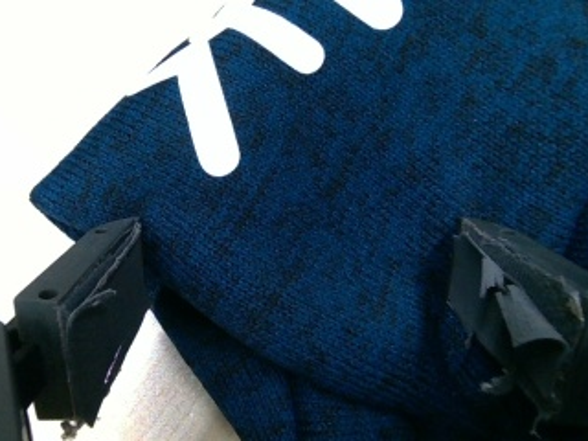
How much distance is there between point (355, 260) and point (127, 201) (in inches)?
2.20

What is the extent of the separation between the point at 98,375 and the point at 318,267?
0.052 metres

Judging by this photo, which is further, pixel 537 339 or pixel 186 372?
pixel 186 372

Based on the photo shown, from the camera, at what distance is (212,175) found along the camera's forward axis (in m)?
0.093

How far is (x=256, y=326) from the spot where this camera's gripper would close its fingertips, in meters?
0.030

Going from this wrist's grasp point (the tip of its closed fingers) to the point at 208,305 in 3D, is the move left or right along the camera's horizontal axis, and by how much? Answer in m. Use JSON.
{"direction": "left", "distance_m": 0.020}

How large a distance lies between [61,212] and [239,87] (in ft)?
0.172

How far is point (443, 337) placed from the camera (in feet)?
0.310

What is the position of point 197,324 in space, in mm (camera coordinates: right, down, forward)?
(-25, 27, 100)

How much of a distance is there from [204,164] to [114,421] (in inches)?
3.16

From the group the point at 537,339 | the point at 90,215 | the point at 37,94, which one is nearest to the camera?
the point at 537,339

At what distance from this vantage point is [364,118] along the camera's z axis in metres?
0.102

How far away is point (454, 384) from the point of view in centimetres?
9.2

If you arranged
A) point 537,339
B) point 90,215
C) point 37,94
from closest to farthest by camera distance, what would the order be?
point 537,339 < point 90,215 < point 37,94

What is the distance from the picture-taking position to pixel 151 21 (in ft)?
0.535

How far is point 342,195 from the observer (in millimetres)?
100

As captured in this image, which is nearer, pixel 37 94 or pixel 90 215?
pixel 90 215

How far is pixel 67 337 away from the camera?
0.198ft

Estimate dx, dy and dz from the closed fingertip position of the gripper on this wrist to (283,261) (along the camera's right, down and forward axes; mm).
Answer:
(-3, 2, -20)

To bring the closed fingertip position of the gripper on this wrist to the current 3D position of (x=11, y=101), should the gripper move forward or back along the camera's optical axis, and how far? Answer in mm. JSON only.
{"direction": "forward", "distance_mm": 33}

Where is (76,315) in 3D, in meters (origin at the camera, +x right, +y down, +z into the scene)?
(-0.035, 0.015, 0.062)

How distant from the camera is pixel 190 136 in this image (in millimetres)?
93

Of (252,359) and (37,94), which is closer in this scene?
(252,359)

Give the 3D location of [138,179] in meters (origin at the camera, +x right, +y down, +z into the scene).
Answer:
(-0.037, -0.010, 0.091)

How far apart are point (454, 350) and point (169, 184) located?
0.246 ft

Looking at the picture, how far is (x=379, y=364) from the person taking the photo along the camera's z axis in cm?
9.1

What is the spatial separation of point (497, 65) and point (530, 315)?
6.9 centimetres
